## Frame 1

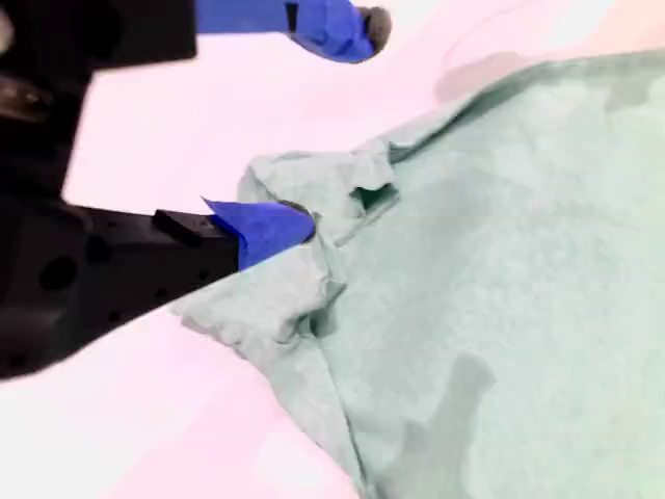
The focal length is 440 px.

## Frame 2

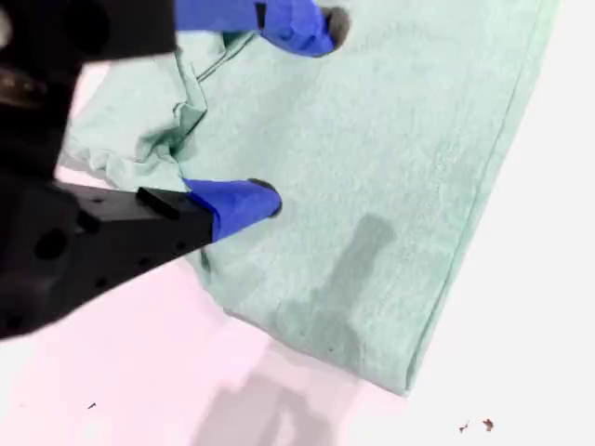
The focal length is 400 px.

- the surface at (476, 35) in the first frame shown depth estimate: 23.7 cm
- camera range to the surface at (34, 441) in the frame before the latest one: 33.9 cm
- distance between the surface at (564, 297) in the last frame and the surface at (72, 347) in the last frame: 23.5 cm
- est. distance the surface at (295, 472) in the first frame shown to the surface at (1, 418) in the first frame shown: 32.9 cm
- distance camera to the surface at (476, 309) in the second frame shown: 12.8 cm
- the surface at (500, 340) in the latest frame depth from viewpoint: 12.3 cm
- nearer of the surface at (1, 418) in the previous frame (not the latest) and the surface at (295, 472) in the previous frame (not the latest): The surface at (295, 472) in the previous frame (not the latest)
